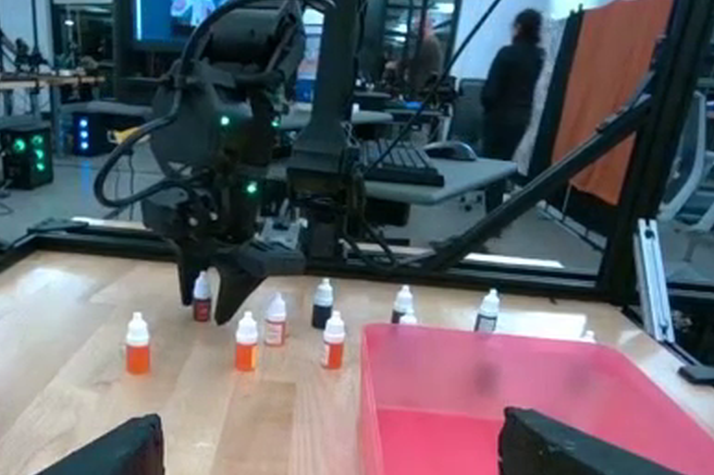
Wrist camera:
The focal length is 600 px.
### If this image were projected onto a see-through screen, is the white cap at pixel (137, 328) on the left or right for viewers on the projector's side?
Left

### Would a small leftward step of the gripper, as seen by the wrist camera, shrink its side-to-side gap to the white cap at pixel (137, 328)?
Yes

